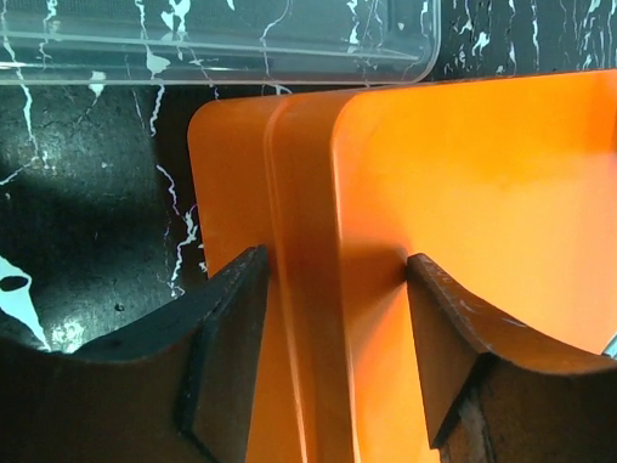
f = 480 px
Prompt: Is the target, the flat orange rectangular plastic lid @ (503, 213), left or right of where the fingers are?
[1] right
[2] left
Response: [1] right

Prompt: Tell me the distance from the viewpoint to the flat orange rectangular plastic lid @ (503, 213).
[1] 52.9 cm
[2] 19.0 cm
[3] 11.4 cm
[4] 31.7 cm
Response: [2] 19.0 cm

